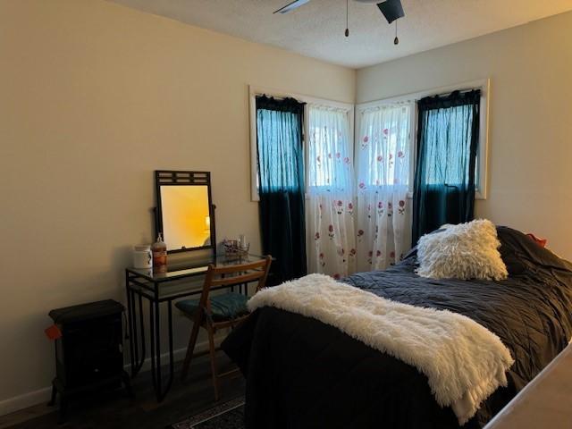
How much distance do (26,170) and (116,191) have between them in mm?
540

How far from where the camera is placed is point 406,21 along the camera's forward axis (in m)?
2.97

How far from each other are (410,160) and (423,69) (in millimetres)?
853

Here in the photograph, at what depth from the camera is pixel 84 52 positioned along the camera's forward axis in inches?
101

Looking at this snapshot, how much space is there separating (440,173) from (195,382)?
267 centimetres

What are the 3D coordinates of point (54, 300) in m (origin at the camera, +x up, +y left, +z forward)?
(-0.55, 1.47, 2.52)

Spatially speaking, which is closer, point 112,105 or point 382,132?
point 112,105

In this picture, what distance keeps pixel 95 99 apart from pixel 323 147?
2.14 m

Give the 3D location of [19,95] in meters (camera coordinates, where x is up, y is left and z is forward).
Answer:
(0.71, 1.58, 2.35)

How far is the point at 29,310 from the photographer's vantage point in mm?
2439

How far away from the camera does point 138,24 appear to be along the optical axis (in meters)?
2.79

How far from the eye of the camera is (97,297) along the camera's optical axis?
8.85ft

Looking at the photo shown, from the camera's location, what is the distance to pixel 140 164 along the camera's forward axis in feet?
9.33

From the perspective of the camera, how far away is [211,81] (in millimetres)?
3188

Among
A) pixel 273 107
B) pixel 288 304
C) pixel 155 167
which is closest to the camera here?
pixel 288 304

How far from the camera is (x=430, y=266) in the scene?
9.23 ft

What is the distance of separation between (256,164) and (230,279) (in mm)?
1232

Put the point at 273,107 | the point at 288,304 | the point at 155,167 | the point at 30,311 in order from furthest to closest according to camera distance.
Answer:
the point at 273,107, the point at 155,167, the point at 30,311, the point at 288,304

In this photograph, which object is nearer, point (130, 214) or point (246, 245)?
point (130, 214)

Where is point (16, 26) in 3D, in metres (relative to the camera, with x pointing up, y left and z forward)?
(1.10, 1.58, 2.32)

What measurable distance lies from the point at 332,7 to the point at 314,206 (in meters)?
1.80

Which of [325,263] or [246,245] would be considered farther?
[325,263]

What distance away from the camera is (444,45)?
351 centimetres
